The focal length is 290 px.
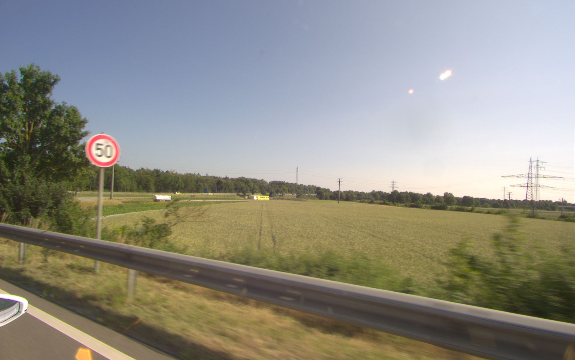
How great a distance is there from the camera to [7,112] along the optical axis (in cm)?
1419

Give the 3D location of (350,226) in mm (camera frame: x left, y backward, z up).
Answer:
(-8831, -41565, -5635)

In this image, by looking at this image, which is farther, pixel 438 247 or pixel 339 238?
pixel 339 238

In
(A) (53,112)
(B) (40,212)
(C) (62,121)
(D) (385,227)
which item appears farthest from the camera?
(D) (385,227)

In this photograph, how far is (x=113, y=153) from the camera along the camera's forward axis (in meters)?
5.67

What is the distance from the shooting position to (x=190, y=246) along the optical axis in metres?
22.8

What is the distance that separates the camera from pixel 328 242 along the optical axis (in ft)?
85.6

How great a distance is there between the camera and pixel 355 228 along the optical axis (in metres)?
39.8

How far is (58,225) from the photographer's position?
37.9 feet

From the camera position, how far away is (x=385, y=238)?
30.2 meters

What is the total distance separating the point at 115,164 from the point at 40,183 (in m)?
11.0

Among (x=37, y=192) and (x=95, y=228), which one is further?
(x=37, y=192)

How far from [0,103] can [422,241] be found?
32508 millimetres

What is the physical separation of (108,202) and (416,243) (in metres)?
63.3

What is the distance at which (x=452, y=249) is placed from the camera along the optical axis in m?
24.7

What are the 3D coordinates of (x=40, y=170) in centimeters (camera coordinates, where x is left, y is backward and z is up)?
(1242, -1479, 73)

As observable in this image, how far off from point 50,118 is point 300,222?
3242 centimetres

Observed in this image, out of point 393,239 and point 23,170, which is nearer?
point 23,170

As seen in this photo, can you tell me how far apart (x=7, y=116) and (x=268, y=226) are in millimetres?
27429

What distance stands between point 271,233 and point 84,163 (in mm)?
19624

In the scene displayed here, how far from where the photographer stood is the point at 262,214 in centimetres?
5694

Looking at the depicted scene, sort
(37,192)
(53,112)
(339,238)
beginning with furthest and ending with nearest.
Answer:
1. (339,238)
2. (53,112)
3. (37,192)

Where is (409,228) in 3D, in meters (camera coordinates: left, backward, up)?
(-17.28, -41.69, -5.85)
